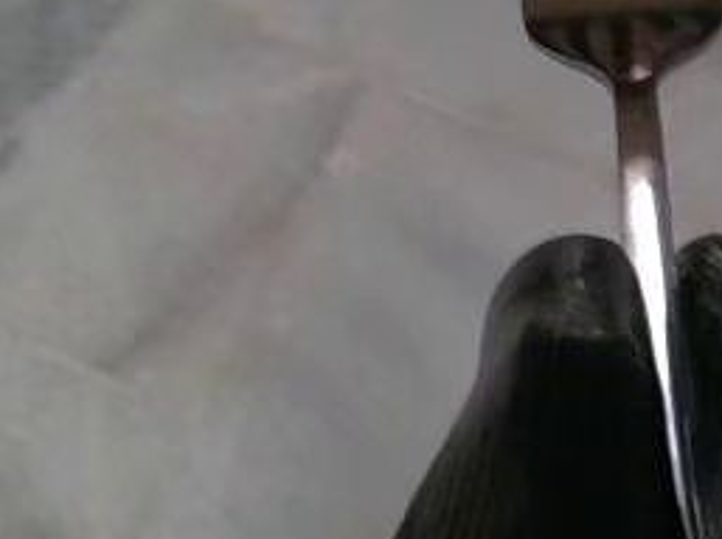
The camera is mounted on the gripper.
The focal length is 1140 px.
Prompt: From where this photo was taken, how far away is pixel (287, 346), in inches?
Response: 29.2 in

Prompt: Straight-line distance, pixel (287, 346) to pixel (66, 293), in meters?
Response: 0.163 m

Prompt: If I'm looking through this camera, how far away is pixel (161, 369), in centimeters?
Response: 75.9 cm

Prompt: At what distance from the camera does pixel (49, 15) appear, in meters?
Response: 0.852 m

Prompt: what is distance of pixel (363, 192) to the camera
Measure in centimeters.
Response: 75.7 cm

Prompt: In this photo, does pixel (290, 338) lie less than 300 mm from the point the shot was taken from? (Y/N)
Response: N

